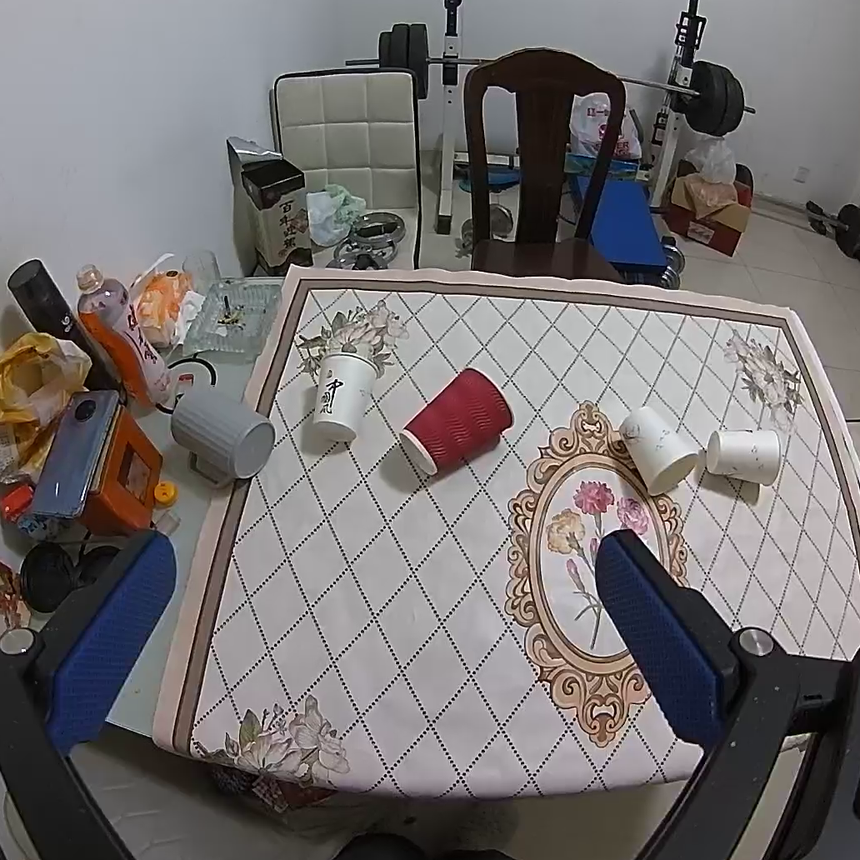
1. How far should the jaws open to grab the red cup at pixel (463, 421)?
Options: 37mm | 76mm
76mm
2. How far into the scene is the white cup at pixel (662, 455), counting from the camera?
Options: 273mm | 500mm
500mm
3. What distance is the red cup at pixel (463, 421) from the camera at?
Options: 546mm | 1145mm | 377mm | 790mm
546mm
4. Could you tell me how long the red cup at pixel (463, 421) is in the real world?
Options: 122mm | 219mm | 68mm
122mm
